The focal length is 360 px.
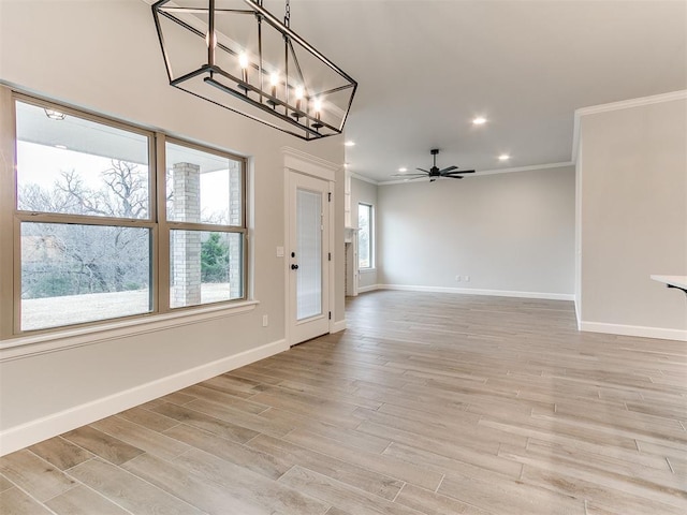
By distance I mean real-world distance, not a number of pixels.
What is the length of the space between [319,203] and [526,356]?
9.77 feet

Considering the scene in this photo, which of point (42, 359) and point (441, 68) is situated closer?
point (42, 359)

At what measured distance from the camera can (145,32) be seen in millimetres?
2668

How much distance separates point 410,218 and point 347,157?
2957mm

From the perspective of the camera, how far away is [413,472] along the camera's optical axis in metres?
1.89

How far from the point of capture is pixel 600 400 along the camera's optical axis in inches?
108

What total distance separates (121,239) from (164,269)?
1.24 ft

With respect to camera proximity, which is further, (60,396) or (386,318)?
(386,318)

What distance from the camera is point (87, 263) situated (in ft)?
8.12

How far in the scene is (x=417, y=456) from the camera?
2033 mm

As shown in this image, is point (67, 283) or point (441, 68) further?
point (441, 68)

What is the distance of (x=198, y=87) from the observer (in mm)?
3049

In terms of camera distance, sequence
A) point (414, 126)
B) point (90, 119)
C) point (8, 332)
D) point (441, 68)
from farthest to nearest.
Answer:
point (414, 126), point (441, 68), point (90, 119), point (8, 332)

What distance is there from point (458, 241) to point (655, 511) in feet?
25.5

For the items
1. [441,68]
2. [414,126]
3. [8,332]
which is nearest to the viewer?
[8,332]

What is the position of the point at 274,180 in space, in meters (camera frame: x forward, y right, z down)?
(3.90, -0.74, -0.82)

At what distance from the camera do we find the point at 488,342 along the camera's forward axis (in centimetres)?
448

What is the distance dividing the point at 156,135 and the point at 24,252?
4.01 ft

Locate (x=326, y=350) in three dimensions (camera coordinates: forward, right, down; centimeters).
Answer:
(415, -19, 106)

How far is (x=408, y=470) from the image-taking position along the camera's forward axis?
191cm

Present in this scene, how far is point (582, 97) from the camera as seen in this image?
4469mm

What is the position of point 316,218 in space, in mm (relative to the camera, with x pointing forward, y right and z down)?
(4648, -349, -499)

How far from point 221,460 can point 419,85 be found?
13.3ft
